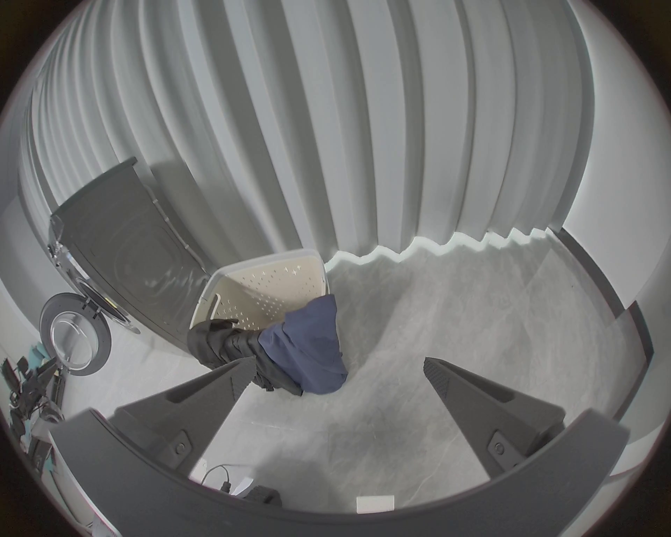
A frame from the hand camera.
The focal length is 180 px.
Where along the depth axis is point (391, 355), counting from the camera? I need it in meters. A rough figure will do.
It's 0.60 m away.
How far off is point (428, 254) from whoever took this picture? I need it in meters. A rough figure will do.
It's 0.91 m away.
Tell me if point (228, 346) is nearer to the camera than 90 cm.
Yes.
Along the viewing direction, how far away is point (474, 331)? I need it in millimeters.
It's 573 mm away.
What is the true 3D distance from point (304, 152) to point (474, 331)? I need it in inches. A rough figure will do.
37 in or so.
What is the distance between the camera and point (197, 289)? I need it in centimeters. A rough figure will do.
It's roughly 74 cm from the lens.
